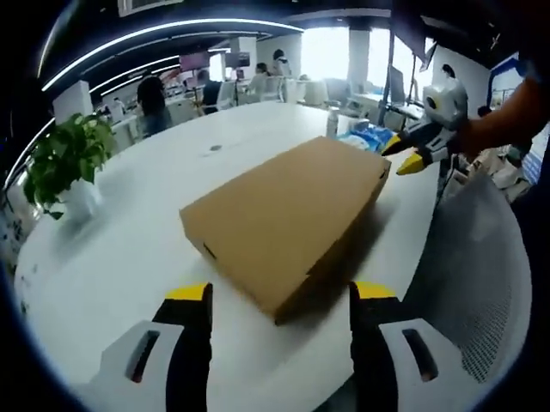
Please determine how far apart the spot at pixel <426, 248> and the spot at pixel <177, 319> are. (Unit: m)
I get 0.364 m.
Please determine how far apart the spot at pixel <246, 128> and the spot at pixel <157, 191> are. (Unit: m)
I get 0.444 m.
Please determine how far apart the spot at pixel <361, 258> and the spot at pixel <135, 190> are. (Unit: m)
I get 0.555 m.
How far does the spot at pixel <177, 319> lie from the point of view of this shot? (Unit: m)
It's roughly 0.062 m from the lens.
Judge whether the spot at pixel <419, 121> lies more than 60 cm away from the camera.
No.
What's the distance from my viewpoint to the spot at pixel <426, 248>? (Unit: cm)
I'd say 24.6 cm.
